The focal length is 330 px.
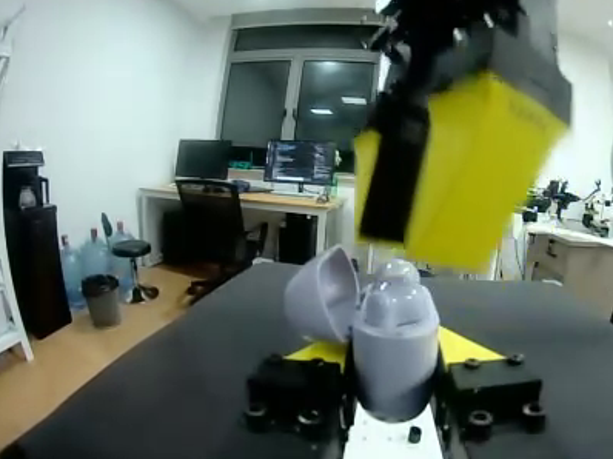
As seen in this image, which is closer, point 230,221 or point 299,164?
point 230,221

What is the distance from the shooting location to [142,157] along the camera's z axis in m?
2.529

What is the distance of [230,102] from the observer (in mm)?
3292

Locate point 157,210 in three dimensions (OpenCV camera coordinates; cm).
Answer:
(-139.7, -15.0, 278.7)

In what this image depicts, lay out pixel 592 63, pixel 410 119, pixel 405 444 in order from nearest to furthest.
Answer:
1. pixel 410 119
2. pixel 405 444
3. pixel 592 63

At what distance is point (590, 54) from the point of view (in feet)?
5.942

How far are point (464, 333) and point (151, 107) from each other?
2927 millimetres

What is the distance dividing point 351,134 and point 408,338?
120.37 inches

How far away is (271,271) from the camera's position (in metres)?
0.675

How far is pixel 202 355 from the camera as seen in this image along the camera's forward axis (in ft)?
1.146

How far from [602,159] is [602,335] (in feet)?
9.400

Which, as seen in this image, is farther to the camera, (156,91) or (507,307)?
(156,91)

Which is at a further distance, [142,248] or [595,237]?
[142,248]

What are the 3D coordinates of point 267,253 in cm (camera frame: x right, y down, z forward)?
(-31.0, 18.5, 252.1)

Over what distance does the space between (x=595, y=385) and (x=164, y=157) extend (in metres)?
3.169

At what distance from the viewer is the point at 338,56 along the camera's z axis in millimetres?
2862

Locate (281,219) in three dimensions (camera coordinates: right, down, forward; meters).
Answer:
(-0.194, -0.074, 2.461)

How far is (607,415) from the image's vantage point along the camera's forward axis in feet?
0.561

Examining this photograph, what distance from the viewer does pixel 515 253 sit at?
5.866 ft

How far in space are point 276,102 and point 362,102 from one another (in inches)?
35.12

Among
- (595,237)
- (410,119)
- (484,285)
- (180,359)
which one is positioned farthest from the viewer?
(595,237)

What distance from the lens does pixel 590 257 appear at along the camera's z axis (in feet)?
3.481

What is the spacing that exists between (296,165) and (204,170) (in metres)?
0.880
